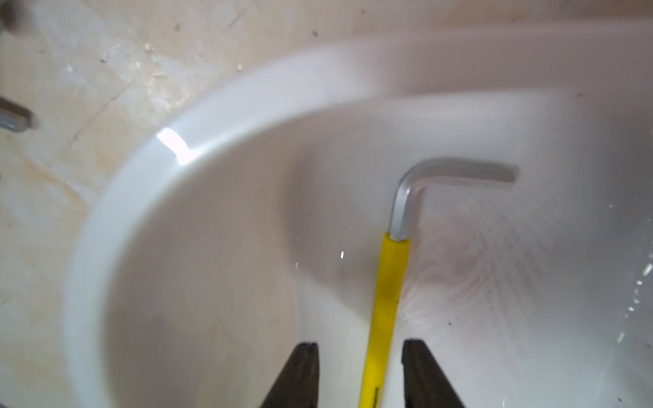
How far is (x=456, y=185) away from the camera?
0.097 meters

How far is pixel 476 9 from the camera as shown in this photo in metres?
0.082

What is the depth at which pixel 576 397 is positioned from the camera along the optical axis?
12.4cm

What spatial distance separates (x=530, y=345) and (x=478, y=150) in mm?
79

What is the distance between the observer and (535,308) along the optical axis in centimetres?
11.0

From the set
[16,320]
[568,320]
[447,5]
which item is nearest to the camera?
[447,5]

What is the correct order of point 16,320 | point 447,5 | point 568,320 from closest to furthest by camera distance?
point 447,5
point 568,320
point 16,320

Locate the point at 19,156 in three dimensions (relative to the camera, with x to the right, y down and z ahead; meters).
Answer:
(-0.102, -0.015, 0.113)

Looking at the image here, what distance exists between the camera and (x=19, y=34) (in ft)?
0.320

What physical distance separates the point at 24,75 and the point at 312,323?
120mm

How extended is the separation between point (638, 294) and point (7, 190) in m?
0.227

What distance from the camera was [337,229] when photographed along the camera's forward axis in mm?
107

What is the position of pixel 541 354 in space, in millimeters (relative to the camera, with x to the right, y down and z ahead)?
(86, 56, 118)

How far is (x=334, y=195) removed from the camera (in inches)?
4.04

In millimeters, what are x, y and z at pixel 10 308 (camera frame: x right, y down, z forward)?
(-127, 39, 138)

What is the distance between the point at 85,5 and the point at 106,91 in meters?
0.022

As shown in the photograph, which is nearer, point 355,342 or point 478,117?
point 478,117

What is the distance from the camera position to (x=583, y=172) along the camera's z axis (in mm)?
91

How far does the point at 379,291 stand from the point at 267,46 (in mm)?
84

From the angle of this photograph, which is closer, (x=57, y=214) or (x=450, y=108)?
(x=450, y=108)

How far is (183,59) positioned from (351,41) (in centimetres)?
5.1

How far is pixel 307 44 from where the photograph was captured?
0.295ft

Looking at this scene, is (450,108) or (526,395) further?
(526,395)
